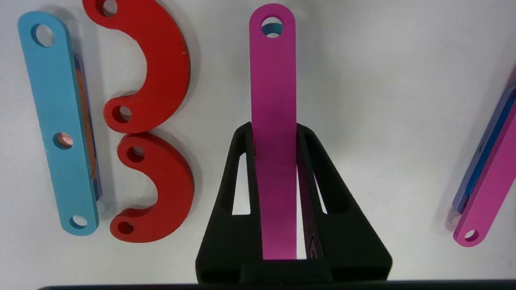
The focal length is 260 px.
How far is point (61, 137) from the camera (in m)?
0.14
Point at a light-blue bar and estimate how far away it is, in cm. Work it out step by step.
Location: (56, 120)
Opposite edges: (40, 127), (82, 118)
Span in the image = sqrt((82 - 40)**2 + (127 - 118)**2) = 43 px
True span ~ 2.2 cm
Distance = focal length * true span / span in the image = 260 * 2.2 / 43 = 13.3 cm
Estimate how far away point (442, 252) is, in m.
0.19
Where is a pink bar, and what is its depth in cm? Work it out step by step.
Location: (272, 89)
Opposite edges: (252, 131), (296, 131)
Span in the image = 296 - 252 = 44 px
True span ~ 1.9 cm
Distance = focal length * true span / span in the image = 260 * 1.9 / 44 = 11.2 cm
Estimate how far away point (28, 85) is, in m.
0.13
